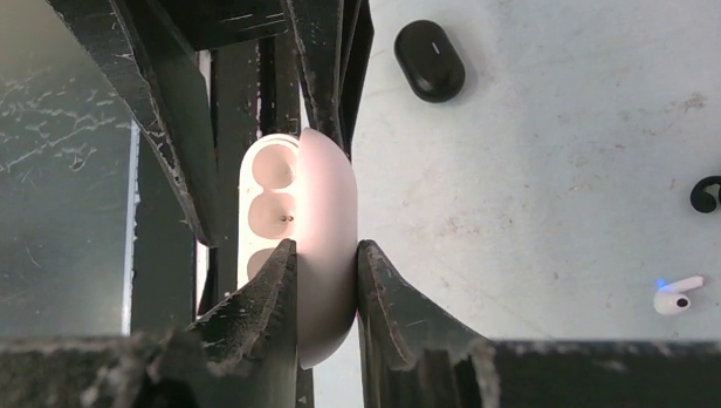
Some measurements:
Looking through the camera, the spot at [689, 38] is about 13 in away.
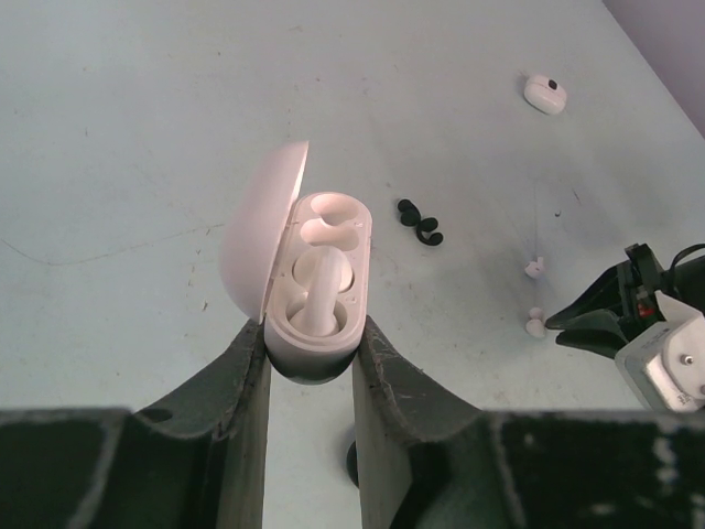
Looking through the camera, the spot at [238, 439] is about 3 in away.
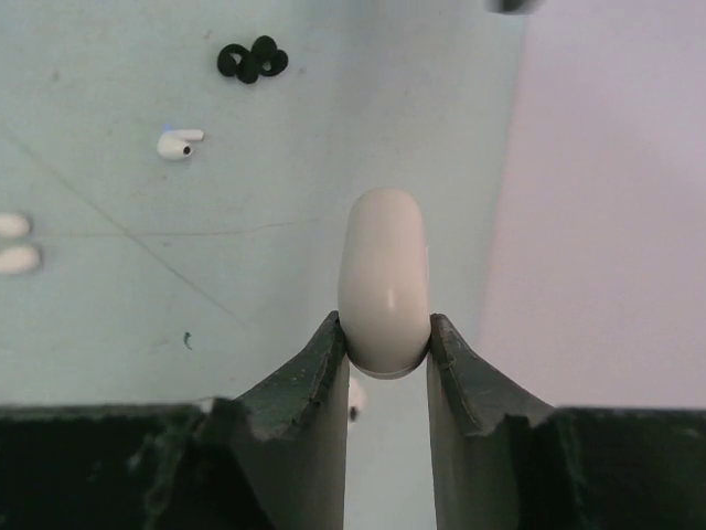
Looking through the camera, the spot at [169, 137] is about 11 in away.
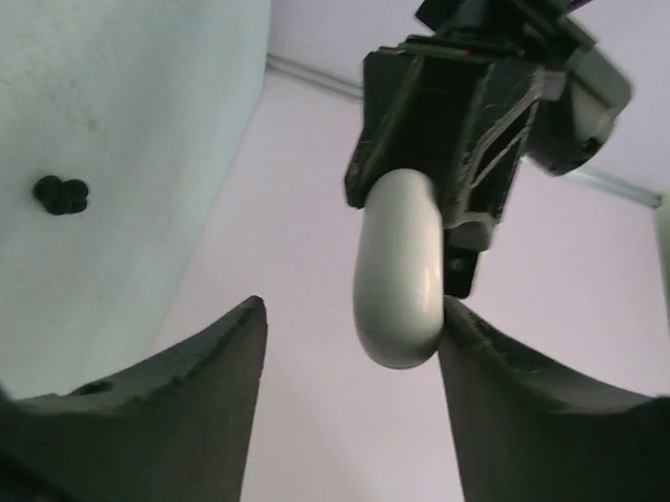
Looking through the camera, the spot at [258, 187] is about 33 in away.
